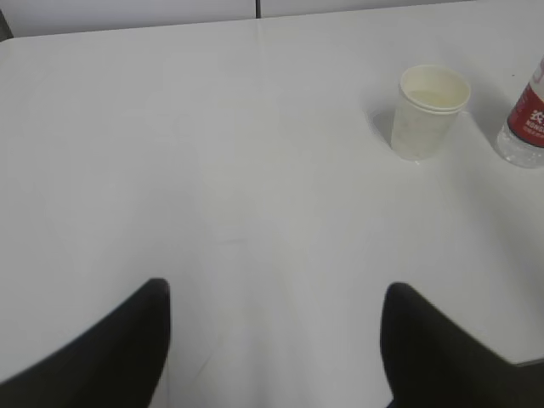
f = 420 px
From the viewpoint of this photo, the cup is 41.5 cm away.
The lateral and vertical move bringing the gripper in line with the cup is 15.5 cm to the right and 1.4 cm up.
